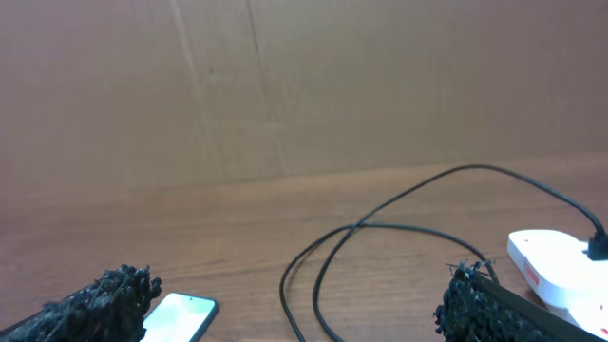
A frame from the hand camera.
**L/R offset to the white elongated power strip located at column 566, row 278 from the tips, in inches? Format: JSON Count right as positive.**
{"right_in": 8.5}

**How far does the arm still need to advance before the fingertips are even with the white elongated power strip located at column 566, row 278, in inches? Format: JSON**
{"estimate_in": 4.7}

